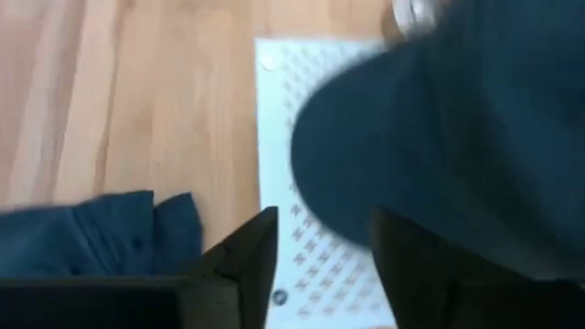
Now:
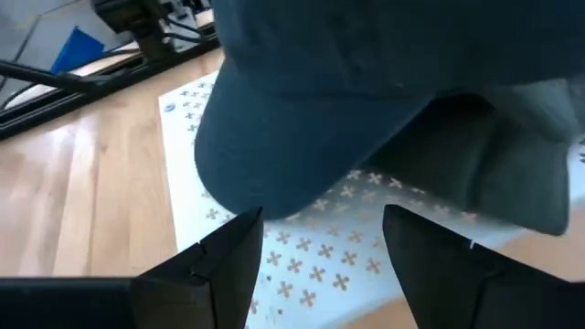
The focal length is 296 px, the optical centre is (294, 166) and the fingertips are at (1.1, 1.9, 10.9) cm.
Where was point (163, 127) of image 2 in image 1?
[258, 86]
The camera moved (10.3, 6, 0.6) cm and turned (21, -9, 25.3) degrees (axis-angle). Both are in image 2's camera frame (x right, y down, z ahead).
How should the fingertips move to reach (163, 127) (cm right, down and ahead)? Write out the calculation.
In image 1: (258, 86)
Lens distortion: small
Corrected for the turn = (258, 86) rotated by (-21, 9, -25.3) degrees = (298, 206)
Parallax in x = 298 - 163 = 135 px
Pixels from centre = 298 - 294 = 4 px
Depth = (focal length * move right - pixels from centre * move ahead) / parallax = (296 * 10.3 - 4 * 0.6) / 135 = (3048.8 - 2.4) / 135 = 3046.4 / 135 = 22.6 cm
Right of the camera = (x - centre x) * depth / focal length = (163 - 294) * 22.6 / 296 = -10.0 cm
Down from the camera = (y - centre y) * depth / focal length = (127 - 166) * 22.6 / 296 = -3.0 cm
From the fingertips = (right, down, depth) - fingertips = (-10.0, -3.0, 22.6) - (1.1, 1.9, 10.9) = (-11.1, -4.9, 11.7) cm
Between the fingers? no
